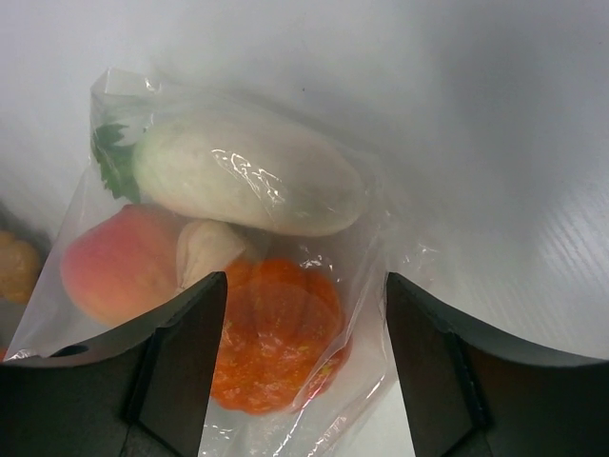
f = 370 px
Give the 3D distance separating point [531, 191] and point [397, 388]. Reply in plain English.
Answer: Roughly 0.124 m in a straight line.
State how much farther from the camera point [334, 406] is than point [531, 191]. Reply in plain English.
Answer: Something like 0.067 m.
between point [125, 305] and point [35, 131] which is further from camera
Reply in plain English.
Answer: point [35, 131]
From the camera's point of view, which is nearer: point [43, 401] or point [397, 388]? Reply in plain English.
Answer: Going with point [43, 401].
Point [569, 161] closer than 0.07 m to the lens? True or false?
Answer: false
